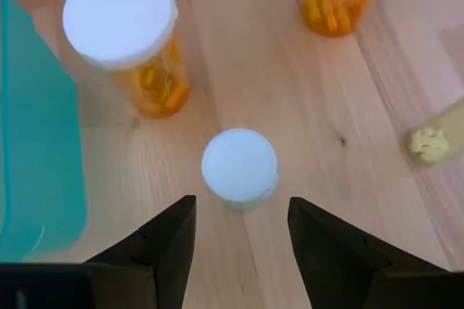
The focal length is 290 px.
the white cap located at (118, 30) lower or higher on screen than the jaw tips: Higher.
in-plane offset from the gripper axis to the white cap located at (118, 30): Left 5.0 cm and up 6.6 cm.
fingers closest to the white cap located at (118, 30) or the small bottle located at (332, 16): The white cap.
